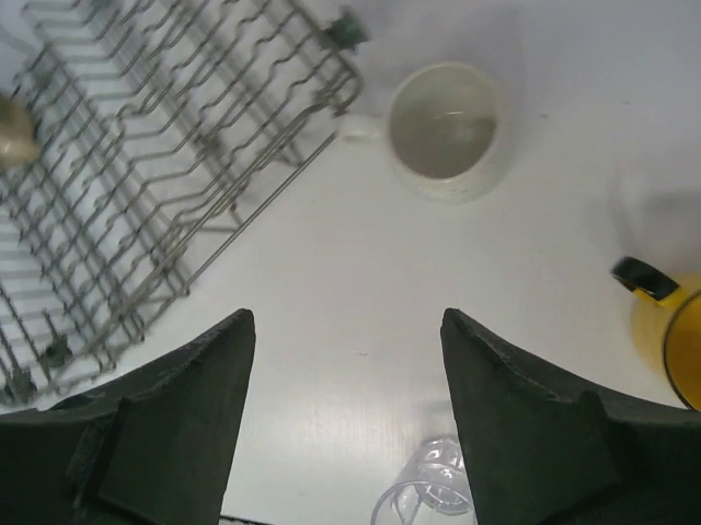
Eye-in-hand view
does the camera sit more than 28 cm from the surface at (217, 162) Yep.
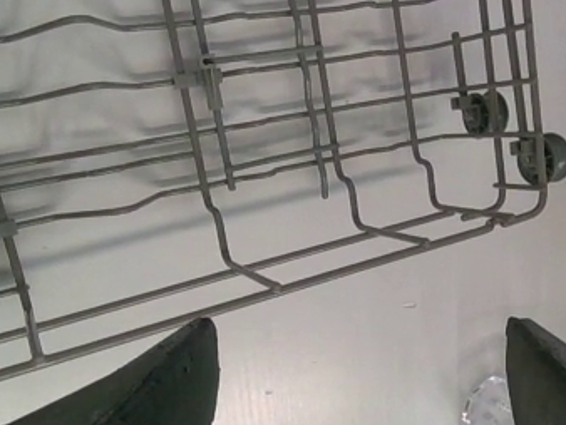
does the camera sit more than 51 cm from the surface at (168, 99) Nope.
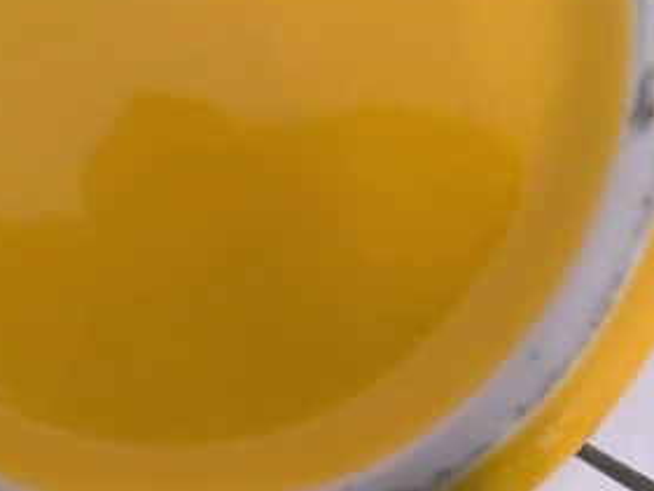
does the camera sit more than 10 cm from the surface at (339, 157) Nope.
